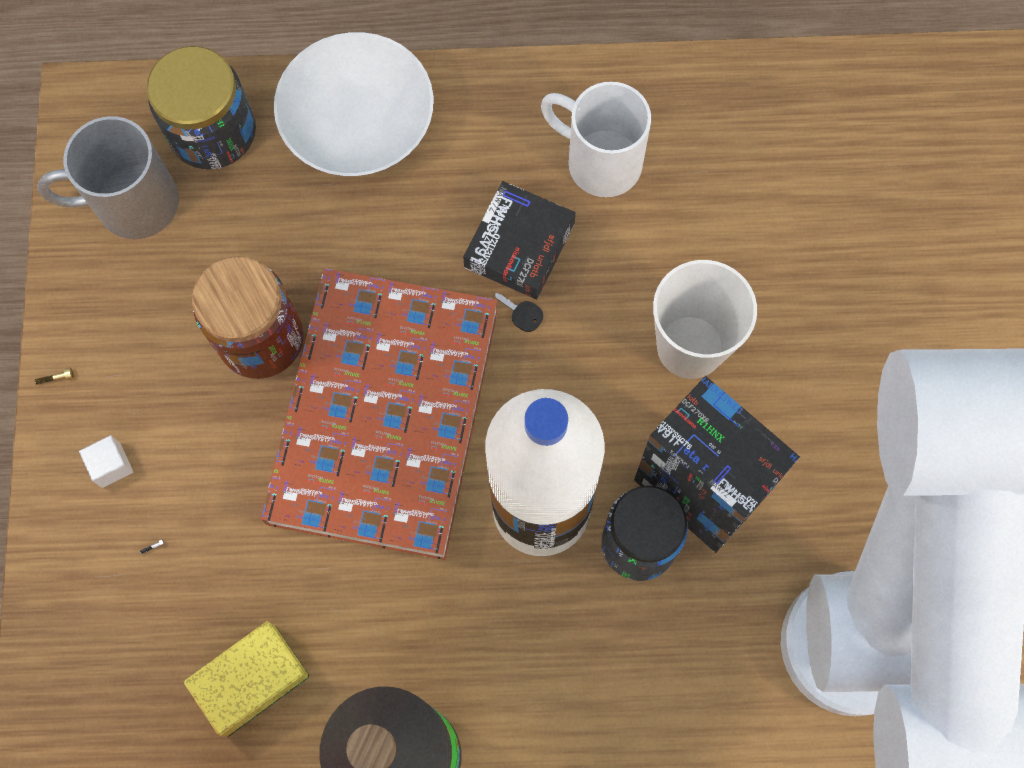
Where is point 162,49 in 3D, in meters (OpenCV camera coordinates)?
(-0.589, -0.563, 2.256)

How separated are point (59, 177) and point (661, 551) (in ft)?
2.086

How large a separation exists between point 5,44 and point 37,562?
135.9 centimetres

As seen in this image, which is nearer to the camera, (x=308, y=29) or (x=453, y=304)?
(x=453, y=304)

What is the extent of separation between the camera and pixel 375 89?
4.353 ft

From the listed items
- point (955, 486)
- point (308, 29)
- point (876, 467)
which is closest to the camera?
point (955, 486)

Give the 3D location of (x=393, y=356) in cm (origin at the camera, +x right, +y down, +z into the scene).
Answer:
(-10.8, -2.5, 122.0)

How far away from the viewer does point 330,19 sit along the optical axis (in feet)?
7.443

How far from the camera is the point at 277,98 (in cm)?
129.3

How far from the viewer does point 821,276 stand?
1.270 metres

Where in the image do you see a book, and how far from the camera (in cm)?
(381, 414), 120.5 cm

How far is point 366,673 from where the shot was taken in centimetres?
117.0

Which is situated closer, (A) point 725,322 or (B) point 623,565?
(B) point 623,565

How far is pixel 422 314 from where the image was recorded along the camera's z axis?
48.48 inches

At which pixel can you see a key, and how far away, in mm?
(523, 313), 1259 mm

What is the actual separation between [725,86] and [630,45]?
104mm

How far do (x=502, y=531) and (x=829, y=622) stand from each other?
0.973 ft

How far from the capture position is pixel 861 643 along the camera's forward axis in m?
1.021

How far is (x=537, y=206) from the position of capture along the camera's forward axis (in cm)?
126.1
